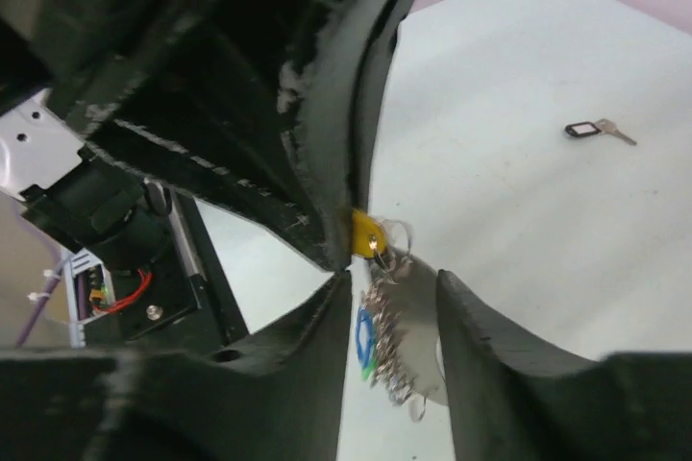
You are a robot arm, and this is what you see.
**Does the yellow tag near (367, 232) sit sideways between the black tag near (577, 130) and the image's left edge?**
yes

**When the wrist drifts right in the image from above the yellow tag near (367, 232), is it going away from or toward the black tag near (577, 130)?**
toward

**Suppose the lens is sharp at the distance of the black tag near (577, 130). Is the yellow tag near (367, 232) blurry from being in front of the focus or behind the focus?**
in front of the focus

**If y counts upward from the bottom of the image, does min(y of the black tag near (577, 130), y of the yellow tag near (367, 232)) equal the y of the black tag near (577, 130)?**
no

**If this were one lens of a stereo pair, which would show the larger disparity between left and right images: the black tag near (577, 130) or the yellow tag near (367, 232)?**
the yellow tag

